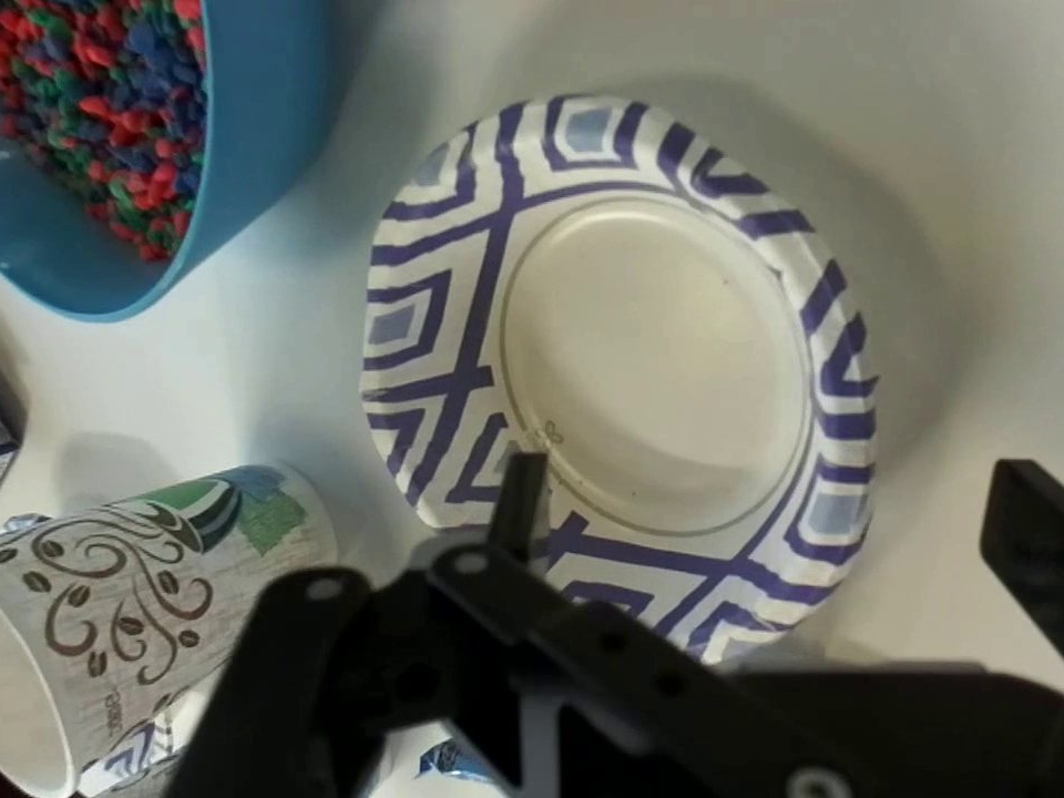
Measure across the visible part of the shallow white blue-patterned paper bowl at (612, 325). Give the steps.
Actual size ~ 14.3 cm
Edges: (377, 231), (870, 484)
Size in pixels = sqrt((870 - 377)**2 + (484 - 231)**2) = 554 px
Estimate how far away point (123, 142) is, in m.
0.265
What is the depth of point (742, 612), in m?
0.208
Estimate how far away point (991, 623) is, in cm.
21.0
